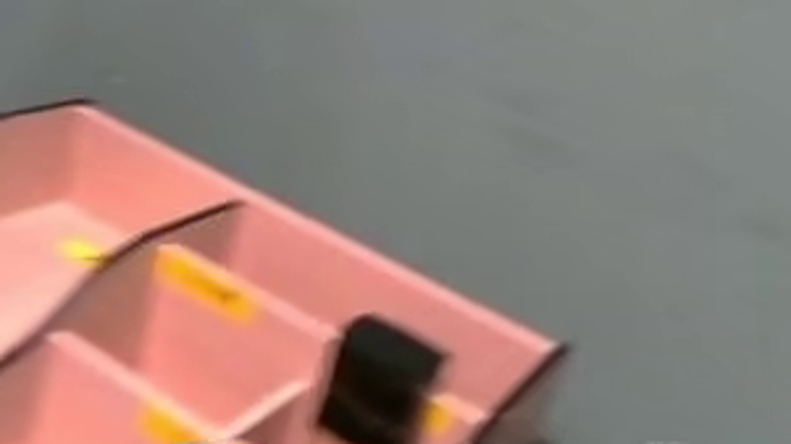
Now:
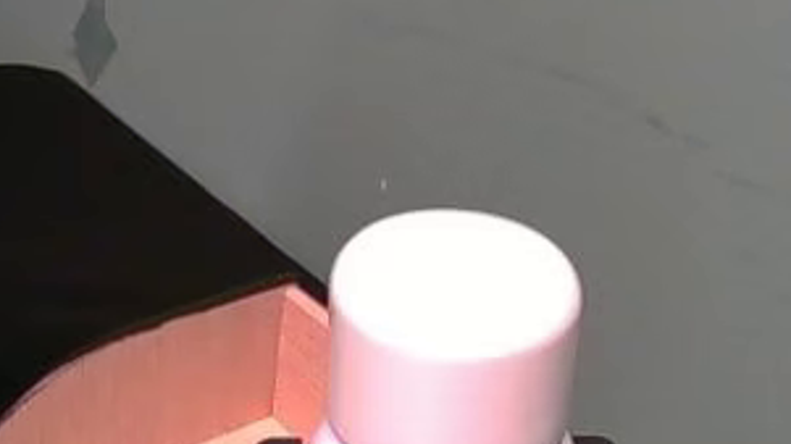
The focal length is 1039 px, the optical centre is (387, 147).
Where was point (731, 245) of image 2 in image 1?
[370, 94]
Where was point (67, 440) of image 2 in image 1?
out of view
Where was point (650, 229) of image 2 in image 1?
[319, 90]
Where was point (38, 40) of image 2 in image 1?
out of view
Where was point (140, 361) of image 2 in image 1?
out of view
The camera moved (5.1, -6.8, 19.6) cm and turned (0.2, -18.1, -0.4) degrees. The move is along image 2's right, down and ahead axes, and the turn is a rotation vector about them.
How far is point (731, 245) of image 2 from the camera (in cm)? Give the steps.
Same point in image 1: (370, 94)
Lens distortion: small
Corrected for the turn = (370, 94) rotated by (-0.2, 18.1, 0.4) degrees = (708, 96)
Parallax in y = 96 - 245 = -149 px
Pixels from centre = 96 - 147 = -51 px
Depth = (focal length * move down - pixels from centre * move ahead) / parallax = (1039 * (-6.8) - (-51) * 19.6) / (-149) = (-7065.2 - (-999.6)) / (-149) = -6065.6 / (-149) = 40.7 cm
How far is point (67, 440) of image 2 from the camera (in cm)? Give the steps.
Same point in image 1: out of view, so can't triangulate
Estimated depth: about 31.1 cm
